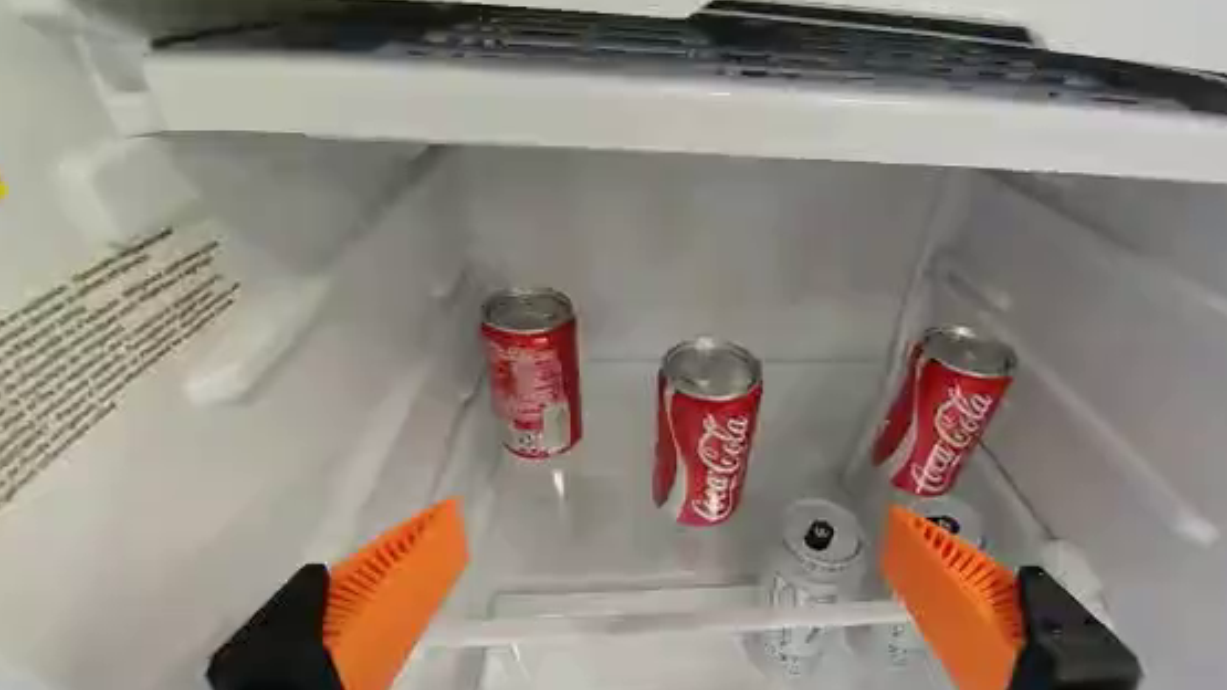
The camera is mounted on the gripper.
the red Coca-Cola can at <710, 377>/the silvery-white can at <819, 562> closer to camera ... The red Coca-Cola can
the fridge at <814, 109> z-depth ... 13.0cm
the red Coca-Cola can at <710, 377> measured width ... 5.2cm
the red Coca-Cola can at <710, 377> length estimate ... 11.2cm
